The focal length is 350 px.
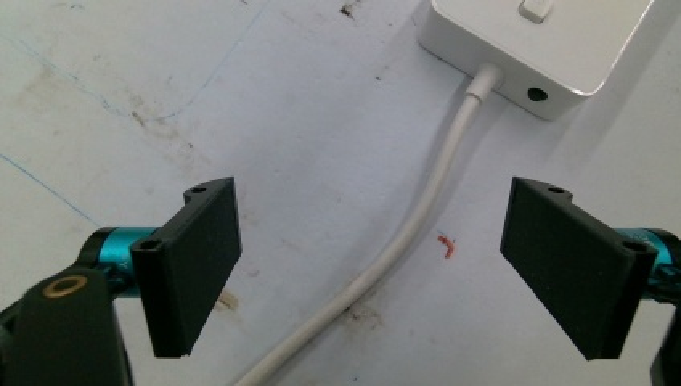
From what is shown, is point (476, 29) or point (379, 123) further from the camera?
point (379, 123)

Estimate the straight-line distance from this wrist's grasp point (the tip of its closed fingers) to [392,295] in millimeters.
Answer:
71

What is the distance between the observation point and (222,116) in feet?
0.60

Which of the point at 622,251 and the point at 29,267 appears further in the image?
the point at 29,267

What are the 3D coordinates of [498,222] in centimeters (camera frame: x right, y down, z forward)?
(7.8, 1.5, 17.3)

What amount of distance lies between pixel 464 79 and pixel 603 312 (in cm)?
14.3

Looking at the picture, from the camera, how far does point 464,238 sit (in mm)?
172

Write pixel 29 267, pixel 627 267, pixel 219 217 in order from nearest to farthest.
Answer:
pixel 627 267
pixel 219 217
pixel 29 267

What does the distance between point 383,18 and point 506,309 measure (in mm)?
163

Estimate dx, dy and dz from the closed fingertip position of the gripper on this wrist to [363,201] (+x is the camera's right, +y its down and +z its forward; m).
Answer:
(0.002, -0.003, 0.062)

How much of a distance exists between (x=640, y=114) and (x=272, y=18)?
20.1cm

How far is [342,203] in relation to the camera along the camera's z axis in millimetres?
176

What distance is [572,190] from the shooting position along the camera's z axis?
174mm

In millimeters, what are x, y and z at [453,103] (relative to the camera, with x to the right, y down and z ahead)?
(59, -47, 182)

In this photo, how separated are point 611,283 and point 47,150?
0.24m

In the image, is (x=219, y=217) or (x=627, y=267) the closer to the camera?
(x=627, y=267)

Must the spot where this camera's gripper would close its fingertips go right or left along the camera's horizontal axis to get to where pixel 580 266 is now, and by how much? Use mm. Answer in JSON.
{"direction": "right", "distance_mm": 43}

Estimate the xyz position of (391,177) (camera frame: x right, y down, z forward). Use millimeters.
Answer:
(25, -8, 177)

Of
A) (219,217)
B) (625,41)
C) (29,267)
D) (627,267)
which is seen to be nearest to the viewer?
(627,267)

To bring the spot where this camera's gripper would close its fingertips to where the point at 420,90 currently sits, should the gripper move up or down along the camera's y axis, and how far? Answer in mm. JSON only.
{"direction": "up", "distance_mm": 61}

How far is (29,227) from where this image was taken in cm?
17.8

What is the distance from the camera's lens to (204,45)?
0.625ft

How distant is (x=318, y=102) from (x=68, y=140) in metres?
0.14

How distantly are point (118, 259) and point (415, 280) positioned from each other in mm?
129

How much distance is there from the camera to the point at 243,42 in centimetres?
19.0

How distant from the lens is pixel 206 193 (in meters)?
0.09

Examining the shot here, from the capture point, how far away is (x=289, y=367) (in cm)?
16.5
